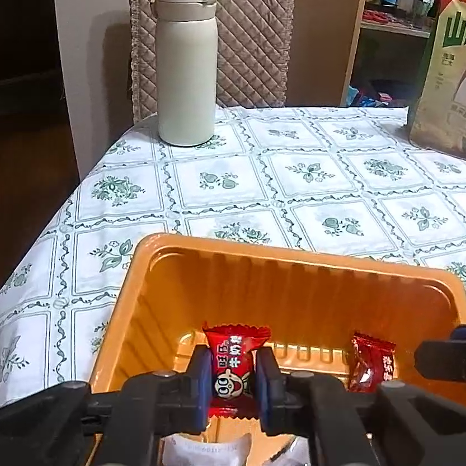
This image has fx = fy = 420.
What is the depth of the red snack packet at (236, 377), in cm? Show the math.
True size ~ 3.2 cm
Opposite edges: (236, 324), (236, 416)
Size in the image = 416 - 324 = 92 px
Distance from the camera = focal length * true size / size in the image = 420 * 3.2 / 92 = 14.6 cm
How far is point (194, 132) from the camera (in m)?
0.457
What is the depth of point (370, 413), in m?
0.089
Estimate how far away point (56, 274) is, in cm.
31.8
